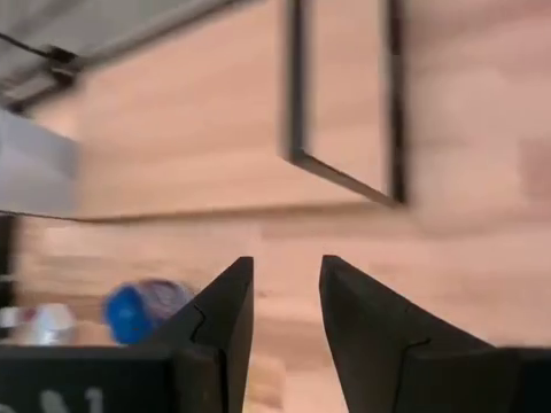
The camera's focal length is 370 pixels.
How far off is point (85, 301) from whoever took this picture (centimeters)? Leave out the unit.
50.8
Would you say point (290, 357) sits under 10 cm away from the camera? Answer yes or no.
no
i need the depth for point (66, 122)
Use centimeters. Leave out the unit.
58.3
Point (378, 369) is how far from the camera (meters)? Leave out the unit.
0.068
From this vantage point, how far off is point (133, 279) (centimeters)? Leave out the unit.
46.0
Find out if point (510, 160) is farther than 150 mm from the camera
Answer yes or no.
yes
